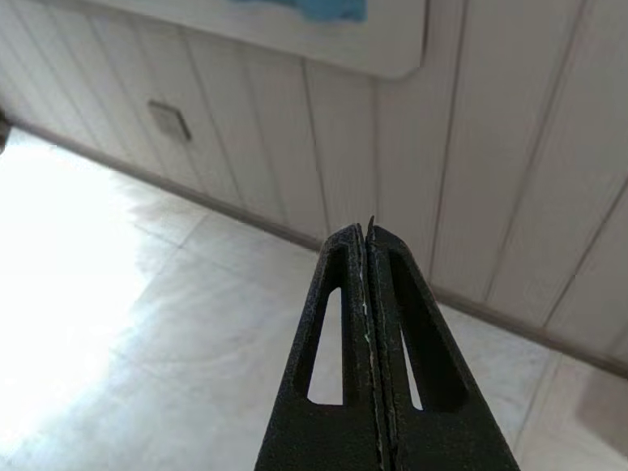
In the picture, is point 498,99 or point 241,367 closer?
point 498,99

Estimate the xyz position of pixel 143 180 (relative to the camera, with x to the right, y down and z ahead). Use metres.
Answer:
(-0.473, -0.152, 1.484)

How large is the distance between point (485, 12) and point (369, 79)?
0.206 m

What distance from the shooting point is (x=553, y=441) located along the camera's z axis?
97.6 cm

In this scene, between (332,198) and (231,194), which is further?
(231,194)

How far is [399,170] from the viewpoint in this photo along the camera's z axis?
3.006 feet

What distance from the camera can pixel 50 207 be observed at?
1.482 meters

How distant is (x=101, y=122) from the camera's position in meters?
1.342

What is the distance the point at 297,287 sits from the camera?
1.218 m

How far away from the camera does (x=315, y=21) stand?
74.1 centimetres

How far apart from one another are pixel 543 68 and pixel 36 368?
1.182 meters

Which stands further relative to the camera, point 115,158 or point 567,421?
point 115,158

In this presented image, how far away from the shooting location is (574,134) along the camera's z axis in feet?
2.270

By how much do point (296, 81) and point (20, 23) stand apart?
715 mm

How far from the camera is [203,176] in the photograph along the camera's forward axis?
1.282 metres

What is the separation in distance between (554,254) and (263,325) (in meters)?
0.616

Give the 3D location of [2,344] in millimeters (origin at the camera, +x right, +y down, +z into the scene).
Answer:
(-742, 259, 1250)

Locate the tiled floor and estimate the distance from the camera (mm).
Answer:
[41, 353], 1222 mm
